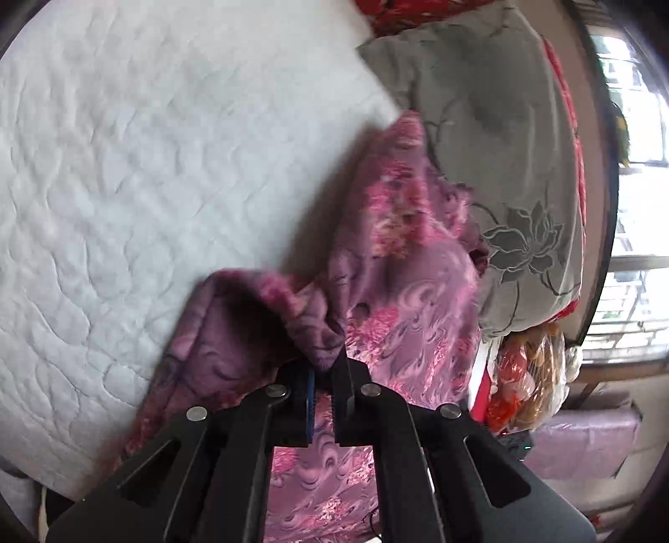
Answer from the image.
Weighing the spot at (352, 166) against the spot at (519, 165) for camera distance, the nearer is the spot at (352, 166).
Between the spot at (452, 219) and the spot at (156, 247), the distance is 238 millimetres.
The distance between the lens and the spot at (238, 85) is 101 millimetres.
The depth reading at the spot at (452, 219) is 223 millimetres.
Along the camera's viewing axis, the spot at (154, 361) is 78 millimetres out.
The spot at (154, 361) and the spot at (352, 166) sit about 160 millimetres from each other.
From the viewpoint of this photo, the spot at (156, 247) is 81 millimetres away.
